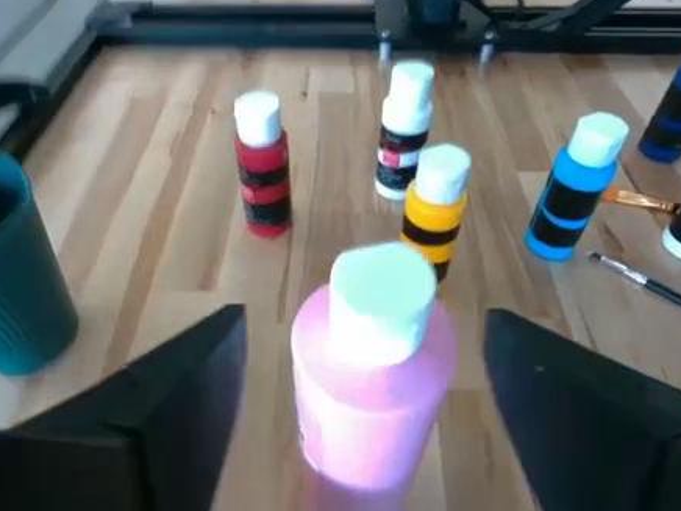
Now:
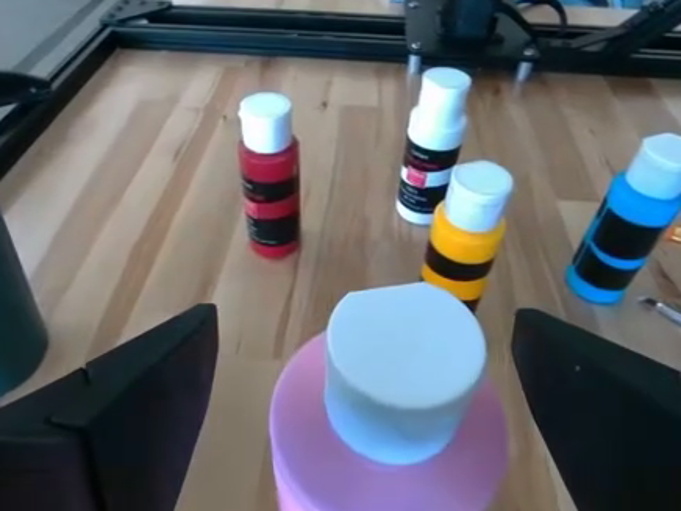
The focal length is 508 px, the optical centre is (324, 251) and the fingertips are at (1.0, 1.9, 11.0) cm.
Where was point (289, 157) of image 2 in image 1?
[280, 148]
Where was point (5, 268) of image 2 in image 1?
[44, 260]
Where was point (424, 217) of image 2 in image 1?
[399, 194]
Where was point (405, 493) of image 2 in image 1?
[389, 383]
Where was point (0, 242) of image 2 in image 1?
[39, 239]
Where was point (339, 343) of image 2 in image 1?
[346, 287]
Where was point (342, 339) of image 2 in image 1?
[348, 285]
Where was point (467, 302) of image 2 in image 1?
[438, 264]
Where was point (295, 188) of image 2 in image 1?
[286, 174]
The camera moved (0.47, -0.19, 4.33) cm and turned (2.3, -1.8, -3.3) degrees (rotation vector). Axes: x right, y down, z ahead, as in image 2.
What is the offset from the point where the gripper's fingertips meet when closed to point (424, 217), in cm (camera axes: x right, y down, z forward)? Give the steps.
Same point in image 1: (399, 194)
Lens distortion: small
Without the rotation = (399, 194) rotated by (-2.3, 1.8, 3.3) degrees = (418, 219)
Shift in x = 418 - 424 = -6 px, too small to triangulate
Depth by eye ≈ 33.6 cm
Right of the camera = (x - centre x) × depth / focal length = (424 - 324) × 33.6 / 508 = 6.6 cm
Down from the camera = (y - centre y) × depth / focal length = (217 - 251) × 33.6 / 508 = -2.2 cm
Offset = (right, down, depth) - fingertips = (6.6, -2.2, 33.6) - (1.0, 1.9, 11.0) = (5.6, -4.1, 22.6) cm
Between the fingers? no
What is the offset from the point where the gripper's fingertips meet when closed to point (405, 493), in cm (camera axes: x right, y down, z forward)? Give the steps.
Same point in image 1: (389, 383)
Lens distortion: small
Without the rotation = (389, 383) rotated by (-2.3, 1.8, 3.3) degrees = (398, 410)
Shift in y = 410 - 493 = -83 px
Pixels from centre = 410 - 251 = 159 px
Depth = (focal length × move down - pixels from centre × move ahead) / shift = (508 × (-0.19) - 159 × 4.33) / (-83) = (-96.52 - 688.47) / (-83) = -784.99 / (-83) = 9.5 cm
Right of the camera = (x - centre x) × depth / focal length = (405 - 324) × 9.5 / 508 = 1.5 cm
Down from the camera = (y - centre y) × depth / focal length = (493 - 251) × 9.5 / 508 = 4.5 cm
Offset = (right, down, depth) - fingertips = (1.5, 4.5, 9.5) - (1.0, 1.9, 11.0) = (0.5, 2.6, -1.5) cm
Between the fingers? no
